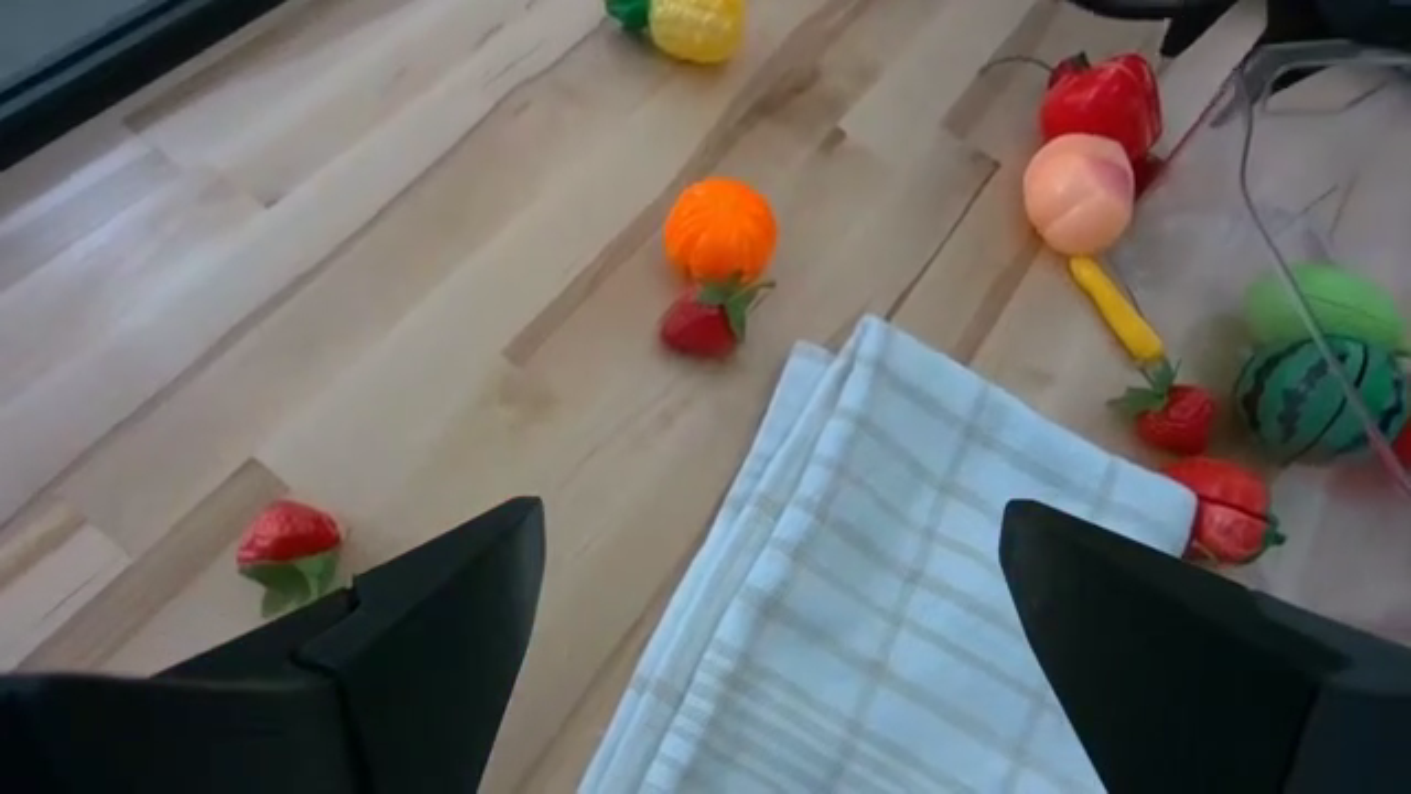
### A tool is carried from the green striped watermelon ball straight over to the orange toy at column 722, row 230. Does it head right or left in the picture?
Left

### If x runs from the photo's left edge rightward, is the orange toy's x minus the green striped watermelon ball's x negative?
Yes

